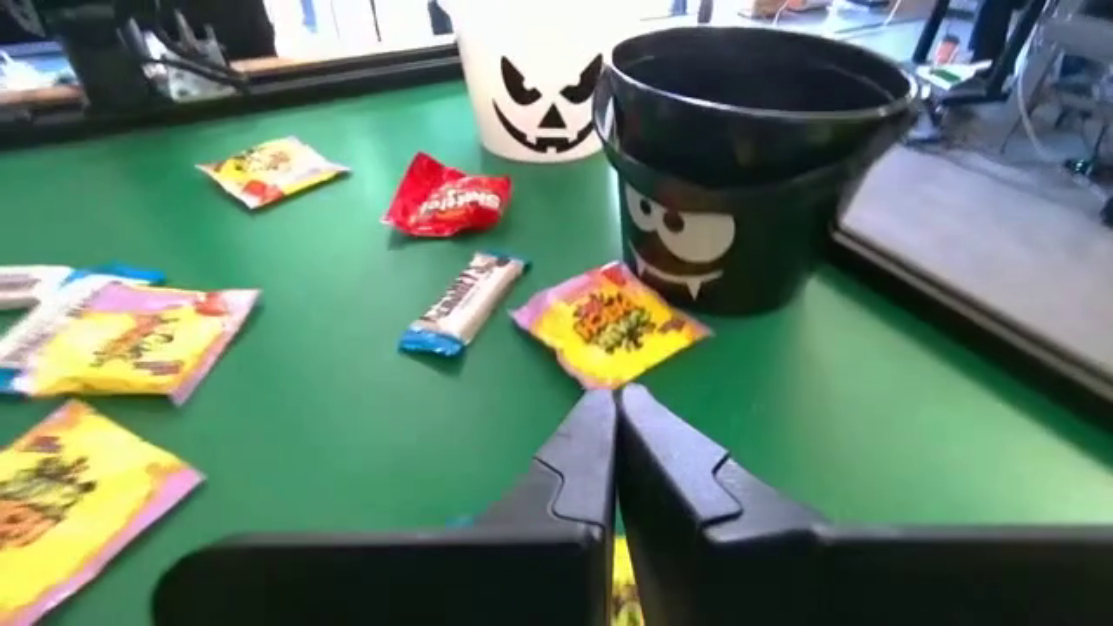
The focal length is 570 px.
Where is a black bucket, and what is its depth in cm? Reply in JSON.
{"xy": [783, 84], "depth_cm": 33.3}
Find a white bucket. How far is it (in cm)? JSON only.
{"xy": [534, 42], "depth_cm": 38.2}
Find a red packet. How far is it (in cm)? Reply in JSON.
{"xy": [449, 202], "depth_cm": 37.1}
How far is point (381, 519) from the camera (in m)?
0.21
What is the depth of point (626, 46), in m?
0.31
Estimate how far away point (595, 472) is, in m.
0.07
